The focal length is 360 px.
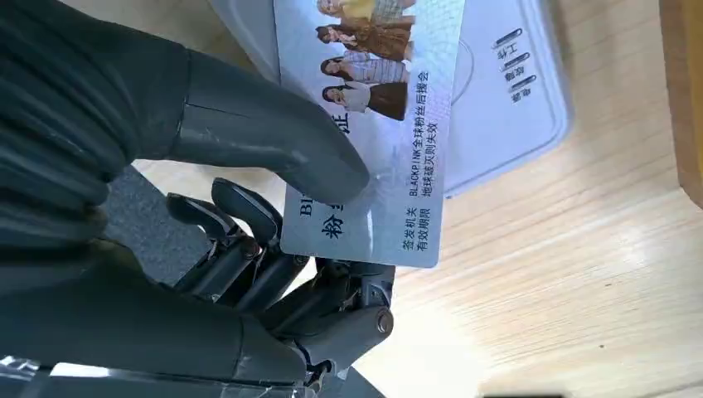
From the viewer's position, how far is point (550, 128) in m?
0.136

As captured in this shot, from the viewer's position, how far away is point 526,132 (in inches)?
5.43

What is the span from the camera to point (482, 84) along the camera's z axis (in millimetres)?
128

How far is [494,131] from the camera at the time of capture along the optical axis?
138 mm

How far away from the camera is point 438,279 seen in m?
0.226

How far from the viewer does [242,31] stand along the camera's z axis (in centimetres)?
12.3

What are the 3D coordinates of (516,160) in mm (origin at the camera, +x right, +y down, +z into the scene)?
(67, -17, 146)

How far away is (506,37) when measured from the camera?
0.120m

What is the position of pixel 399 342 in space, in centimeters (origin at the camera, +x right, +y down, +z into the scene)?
(3.7, 10.9, 27.5)

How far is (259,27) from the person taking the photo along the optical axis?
0.407ft

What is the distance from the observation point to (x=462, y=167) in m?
0.149
